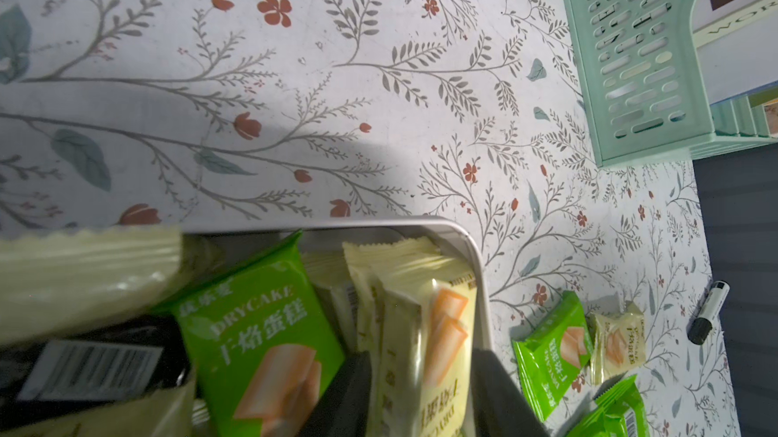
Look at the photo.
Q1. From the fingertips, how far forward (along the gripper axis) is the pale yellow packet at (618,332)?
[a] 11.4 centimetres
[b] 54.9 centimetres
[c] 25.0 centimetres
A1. [a]

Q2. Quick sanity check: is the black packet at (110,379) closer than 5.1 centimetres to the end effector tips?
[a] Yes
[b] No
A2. [b]

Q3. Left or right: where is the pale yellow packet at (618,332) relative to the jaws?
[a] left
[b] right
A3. [b]

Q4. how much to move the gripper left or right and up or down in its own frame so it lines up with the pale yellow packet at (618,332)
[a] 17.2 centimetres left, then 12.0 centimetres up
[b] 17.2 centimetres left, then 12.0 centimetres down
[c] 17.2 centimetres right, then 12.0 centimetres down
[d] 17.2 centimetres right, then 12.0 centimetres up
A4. [c]

